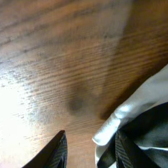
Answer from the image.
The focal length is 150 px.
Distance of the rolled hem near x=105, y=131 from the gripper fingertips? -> roughly 1.0cm
